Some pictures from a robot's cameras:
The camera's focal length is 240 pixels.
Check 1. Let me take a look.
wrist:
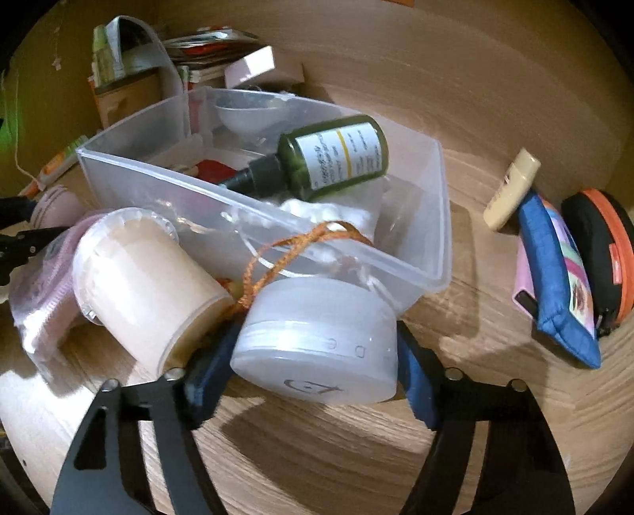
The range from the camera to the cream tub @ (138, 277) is 7.6 centimeters.
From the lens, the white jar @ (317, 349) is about 7.1 centimeters away.
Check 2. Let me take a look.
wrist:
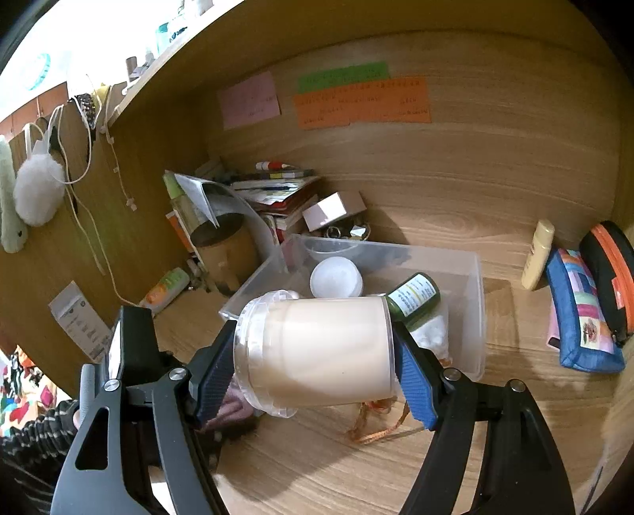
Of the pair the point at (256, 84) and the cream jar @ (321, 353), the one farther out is the point at (256, 84).
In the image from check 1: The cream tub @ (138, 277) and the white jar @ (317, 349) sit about 7.1 centimeters from each other.
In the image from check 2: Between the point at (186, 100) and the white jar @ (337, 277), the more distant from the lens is the point at (186, 100).
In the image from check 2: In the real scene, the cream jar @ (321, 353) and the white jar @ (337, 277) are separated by 20.9 centimeters, point to point.
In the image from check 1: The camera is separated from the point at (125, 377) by 9.7 centimeters.
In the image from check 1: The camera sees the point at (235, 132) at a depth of 24.0 centimeters.
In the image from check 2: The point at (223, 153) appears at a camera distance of 46.9 centimeters.
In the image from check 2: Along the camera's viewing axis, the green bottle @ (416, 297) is 21.3 centimeters out.
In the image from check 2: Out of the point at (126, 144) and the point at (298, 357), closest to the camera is the point at (298, 357).
